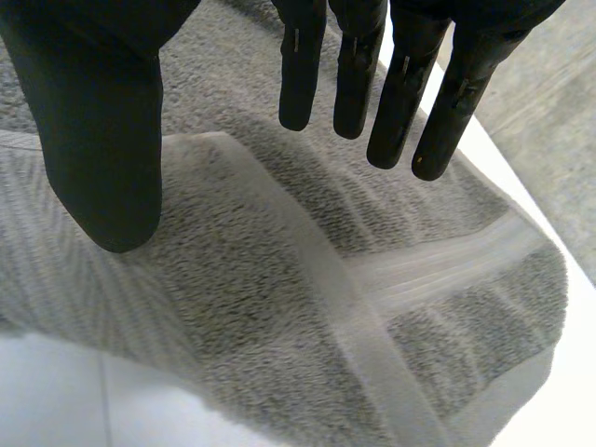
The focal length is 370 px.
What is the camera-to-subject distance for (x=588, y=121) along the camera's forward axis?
0.46 metres

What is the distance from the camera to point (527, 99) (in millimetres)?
510

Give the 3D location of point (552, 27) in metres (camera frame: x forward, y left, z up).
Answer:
(0.489, -0.347, 0.260)

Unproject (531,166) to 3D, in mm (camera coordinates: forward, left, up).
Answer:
(504, -328, 75)

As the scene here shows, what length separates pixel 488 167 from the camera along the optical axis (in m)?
0.48

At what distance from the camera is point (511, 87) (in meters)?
0.53

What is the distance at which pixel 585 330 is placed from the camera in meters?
0.38

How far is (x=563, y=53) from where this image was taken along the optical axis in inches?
18.82

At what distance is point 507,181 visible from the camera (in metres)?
0.49

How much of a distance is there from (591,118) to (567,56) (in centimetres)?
9.1

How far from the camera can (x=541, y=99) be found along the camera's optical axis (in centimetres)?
49.7

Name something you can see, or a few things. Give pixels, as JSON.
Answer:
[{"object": "towel", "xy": [278, 278]}]

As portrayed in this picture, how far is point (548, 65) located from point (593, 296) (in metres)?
0.31
